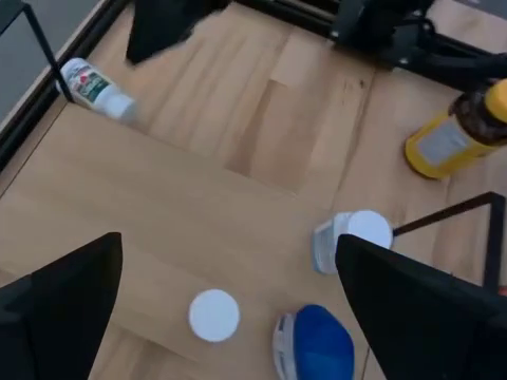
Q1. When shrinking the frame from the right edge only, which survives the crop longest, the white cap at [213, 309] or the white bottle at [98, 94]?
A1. the white bottle

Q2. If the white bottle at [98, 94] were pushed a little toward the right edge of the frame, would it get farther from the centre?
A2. no

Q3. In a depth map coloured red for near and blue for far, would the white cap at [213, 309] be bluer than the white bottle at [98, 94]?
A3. no

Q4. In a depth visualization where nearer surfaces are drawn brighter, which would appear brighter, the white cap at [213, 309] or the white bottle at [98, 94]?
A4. the white cap

